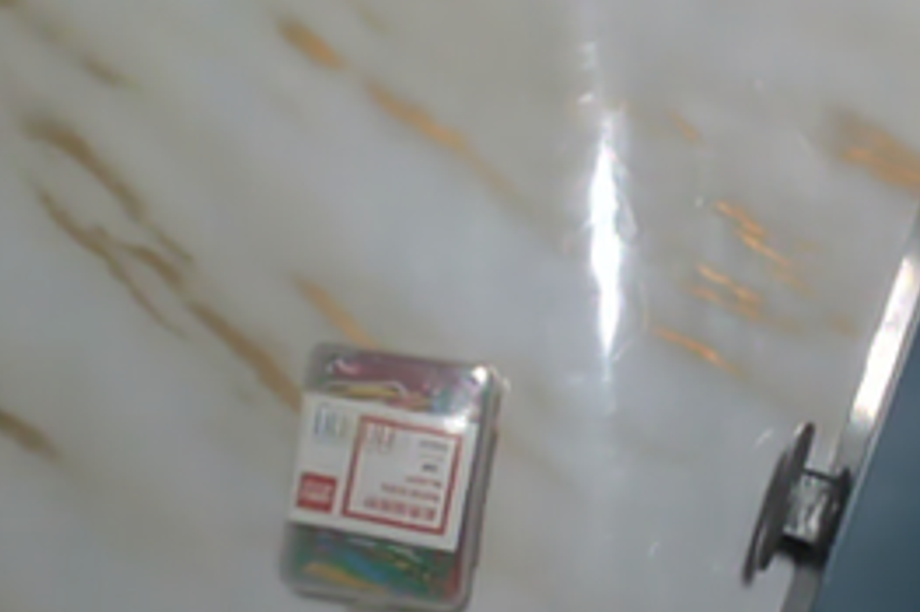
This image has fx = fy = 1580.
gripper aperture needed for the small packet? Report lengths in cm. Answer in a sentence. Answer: I'd estimate 5.2 cm.
